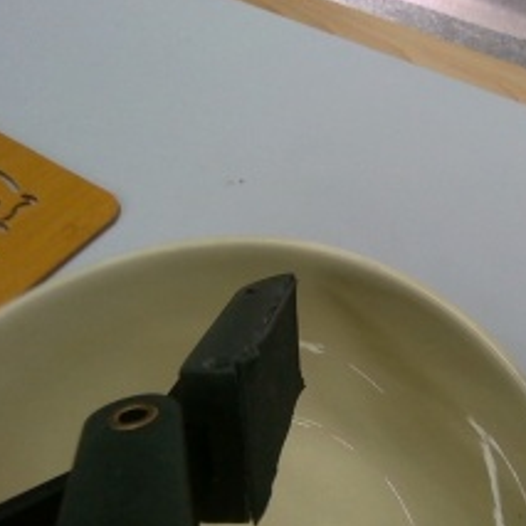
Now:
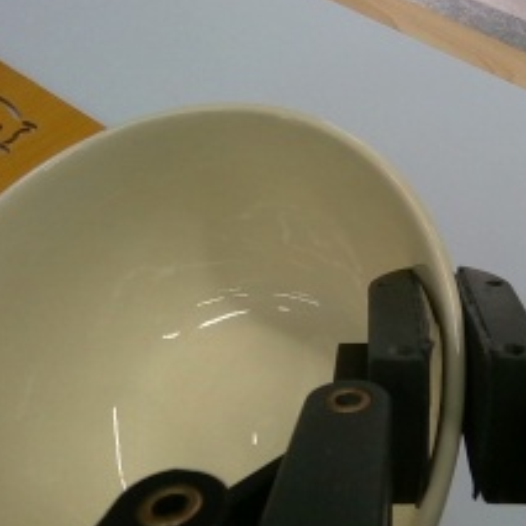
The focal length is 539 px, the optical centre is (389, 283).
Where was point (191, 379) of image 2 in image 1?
hidden
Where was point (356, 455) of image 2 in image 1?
on the gripper
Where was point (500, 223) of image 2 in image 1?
out of view
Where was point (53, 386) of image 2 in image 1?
out of view
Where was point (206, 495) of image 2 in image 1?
on the gripper
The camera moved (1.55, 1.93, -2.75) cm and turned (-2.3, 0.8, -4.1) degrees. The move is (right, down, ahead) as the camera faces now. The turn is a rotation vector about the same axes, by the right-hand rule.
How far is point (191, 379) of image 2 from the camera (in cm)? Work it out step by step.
Same point in image 1: hidden, so can't triangulate
Depth: about 17.2 cm
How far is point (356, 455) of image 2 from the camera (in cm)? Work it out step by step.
Same point in image 1: it moves with the camera, so can't triangulate
Depth: about 5.9 cm
